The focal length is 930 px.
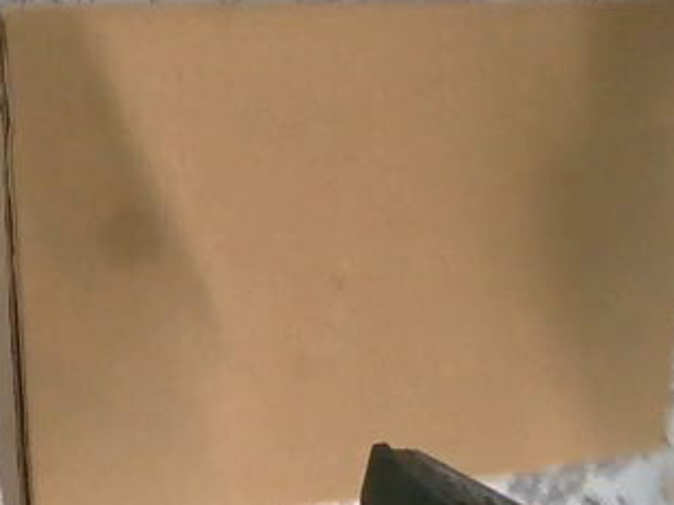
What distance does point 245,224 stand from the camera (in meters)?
0.202

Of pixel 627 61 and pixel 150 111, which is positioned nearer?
pixel 150 111

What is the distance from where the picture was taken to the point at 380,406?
0.228 meters

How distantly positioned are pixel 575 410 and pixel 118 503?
124 millimetres

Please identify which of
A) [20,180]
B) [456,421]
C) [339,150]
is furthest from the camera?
[456,421]

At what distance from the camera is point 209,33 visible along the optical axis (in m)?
0.191

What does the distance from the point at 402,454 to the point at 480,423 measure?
0.105m

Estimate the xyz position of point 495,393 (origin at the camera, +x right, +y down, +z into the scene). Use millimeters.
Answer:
(38, 35, 244)

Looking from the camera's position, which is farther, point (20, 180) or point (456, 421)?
point (456, 421)

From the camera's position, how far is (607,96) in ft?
0.789

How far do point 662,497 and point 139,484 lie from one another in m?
0.292

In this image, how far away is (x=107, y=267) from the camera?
18.8 centimetres

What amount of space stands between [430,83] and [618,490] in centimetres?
25.7

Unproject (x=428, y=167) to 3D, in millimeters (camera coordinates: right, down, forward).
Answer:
(19, -18, 221)

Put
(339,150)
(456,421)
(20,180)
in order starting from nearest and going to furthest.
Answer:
(20,180)
(339,150)
(456,421)

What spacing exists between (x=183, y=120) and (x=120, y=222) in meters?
0.024

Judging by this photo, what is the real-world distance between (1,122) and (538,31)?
0.399ft

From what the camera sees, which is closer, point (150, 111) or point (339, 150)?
point (150, 111)

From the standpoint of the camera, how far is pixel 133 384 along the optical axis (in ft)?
0.642

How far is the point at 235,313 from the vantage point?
0.204 m

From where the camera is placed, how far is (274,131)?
201 mm

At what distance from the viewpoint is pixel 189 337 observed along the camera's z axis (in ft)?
0.656

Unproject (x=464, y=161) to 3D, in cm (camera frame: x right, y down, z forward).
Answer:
(2.7, -2.0, 22.6)
